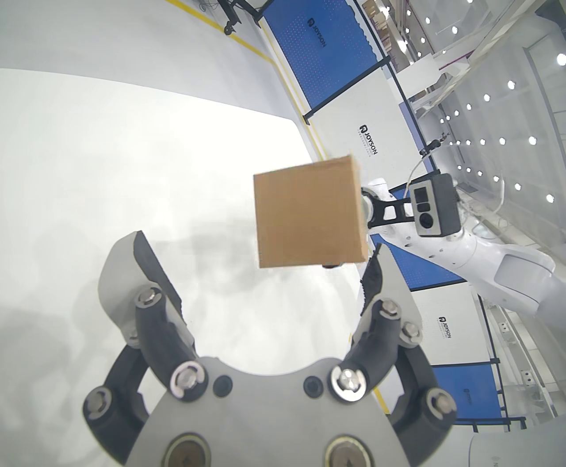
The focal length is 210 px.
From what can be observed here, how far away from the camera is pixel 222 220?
0.962 ft

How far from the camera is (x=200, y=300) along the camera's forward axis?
9.09 inches

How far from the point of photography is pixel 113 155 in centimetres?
19.9

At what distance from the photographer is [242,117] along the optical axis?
424 millimetres

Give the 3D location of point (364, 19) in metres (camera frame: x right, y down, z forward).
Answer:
(1.035, -2.397, 2.144)

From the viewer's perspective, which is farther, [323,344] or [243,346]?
[323,344]

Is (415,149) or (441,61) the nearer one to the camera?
(415,149)

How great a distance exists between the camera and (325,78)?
2610 millimetres

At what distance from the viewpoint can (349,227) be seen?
15.1cm

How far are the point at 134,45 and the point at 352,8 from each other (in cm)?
248.0

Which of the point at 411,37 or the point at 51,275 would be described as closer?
the point at 51,275

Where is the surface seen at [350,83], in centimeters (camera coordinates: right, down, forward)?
(98.6, -189.1, 251.3)

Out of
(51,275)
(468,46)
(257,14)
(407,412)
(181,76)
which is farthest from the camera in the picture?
(468,46)

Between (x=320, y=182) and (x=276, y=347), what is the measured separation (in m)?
0.25

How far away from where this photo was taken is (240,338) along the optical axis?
0.26m

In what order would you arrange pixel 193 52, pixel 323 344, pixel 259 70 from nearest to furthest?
1. pixel 323 344
2. pixel 193 52
3. pixel 259 70

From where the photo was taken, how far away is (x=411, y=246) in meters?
0.35

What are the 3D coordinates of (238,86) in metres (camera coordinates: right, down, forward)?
(-0.284, -1.317, 1.803)

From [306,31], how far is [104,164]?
343.8 cm

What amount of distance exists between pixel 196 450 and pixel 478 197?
680.5 cm

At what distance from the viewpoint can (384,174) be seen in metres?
2.74

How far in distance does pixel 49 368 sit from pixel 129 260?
0.13 metres

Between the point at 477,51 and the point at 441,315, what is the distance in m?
4.47
